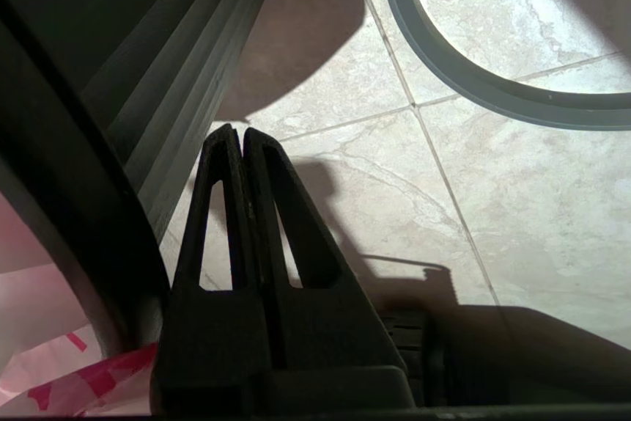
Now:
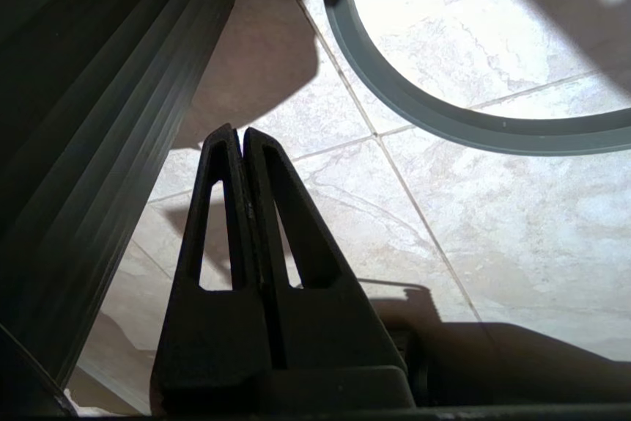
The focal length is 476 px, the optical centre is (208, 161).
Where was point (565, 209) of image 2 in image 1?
[601, 190]
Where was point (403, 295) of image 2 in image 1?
[422, 275]
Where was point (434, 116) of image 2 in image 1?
[478, 86]
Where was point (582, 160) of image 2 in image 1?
[626, 138]
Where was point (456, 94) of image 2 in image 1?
[502, 64]
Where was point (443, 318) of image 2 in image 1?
[460, 301]
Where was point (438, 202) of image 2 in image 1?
[470, 178]
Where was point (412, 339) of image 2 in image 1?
[427, 320]
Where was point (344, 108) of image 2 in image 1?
[385, 75]
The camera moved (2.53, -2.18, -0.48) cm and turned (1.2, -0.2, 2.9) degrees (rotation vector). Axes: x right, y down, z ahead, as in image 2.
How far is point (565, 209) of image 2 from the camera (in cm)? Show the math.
In image 1: (601, 190)
Lens distortion: small
Without the rotation = (601, 190) rotated by (-1.2, 0.2, -2.9) degrees = (605, 180)
Parallax in x = 605 − 565 = 40 px
Pixels from centre = 605 − 208 = 397 px
Depth = (focal length × move right − pixels from centre × move ahead) / parallax = (476 × 2.53 − 397 × (-0.48)) / 40 = (1204.28 − (-190.56)) / 40 = 1394.84 / 40 = 34.9 cm
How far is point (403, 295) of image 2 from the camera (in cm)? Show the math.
In image 1: (422, 275)
Lens distortion: small
Without the rotation = (422, 275) rotated by (-1.2, 0.2, -2.9) degrees = (431, 275)
Parallax in x = 431 − 403 = 28 px
Pixels from centre = 431 − 208 = 223 px
Depth = (focal length × move right − pixels from centre × move ahead) / parallax = (476 × 2.53 − 223 × (-0.48)) / 28 = (1204.28 − (-107.04)) / 28 = 1311.32 / 28 = 46.8 cm
